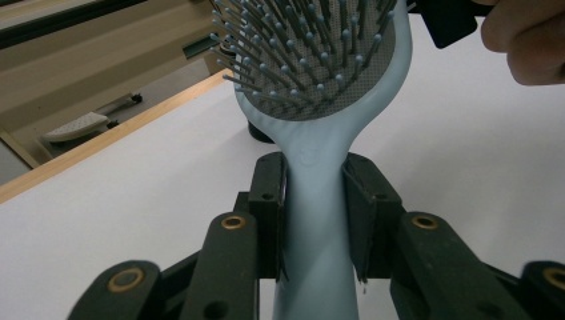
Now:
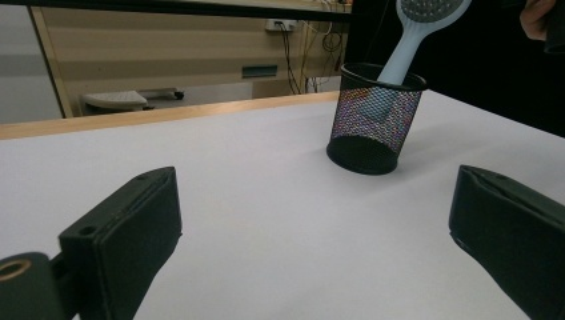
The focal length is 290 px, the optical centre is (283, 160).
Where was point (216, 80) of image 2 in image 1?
[162, 72]
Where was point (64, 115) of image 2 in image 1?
[30, 166]
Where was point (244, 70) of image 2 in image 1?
[185, 50]
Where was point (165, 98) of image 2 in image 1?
[125, 106]
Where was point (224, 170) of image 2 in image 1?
[148, 190]
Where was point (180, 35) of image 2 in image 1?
[104, 40]
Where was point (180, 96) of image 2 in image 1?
[139, 99]
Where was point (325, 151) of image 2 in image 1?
[247, 129]
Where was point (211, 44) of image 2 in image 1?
[140, 37]
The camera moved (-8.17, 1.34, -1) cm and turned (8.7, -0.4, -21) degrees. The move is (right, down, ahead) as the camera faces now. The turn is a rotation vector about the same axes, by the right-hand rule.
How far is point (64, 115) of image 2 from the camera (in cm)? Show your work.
Match in image 1: (30, 166)
Lens distortion: small
With the camera's turn undone = (30, 166) rotated by (-8.7, 0.4, 21) degrees = (42, 119)
Disparity in x = 42 - 64 = -22 px
Pixels from centre = 42 - 283 = -241 px
Depth = (focal length × move right - pixels from centre × move ahead) / disparity = (290 × (-8.17) - (-241) × (-1)) / (-22) = (-2369.3 - 241) / (-22) = -2610.3 / (-22) = 118.7 cm
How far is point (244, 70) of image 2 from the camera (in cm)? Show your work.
Match in image 1: (185, 50)
Lens distortion: small
With the camera's turn undone = (185, 50) rotated by (-8.7, 0.4, 21) degrees = (228, 72)
Disparity in x = 228 - 244 = -16 px
Pixels from centre = 228 - 283 = -55 px
Depth = (focal length × move right - pixels from centre × move ahead) / disparity = (290 × (-8.17) - (-55) × (-1)) / (-16) = (-2369.3 - 55) / (-16) = -2424.3 / (-16) = 151.5 cm
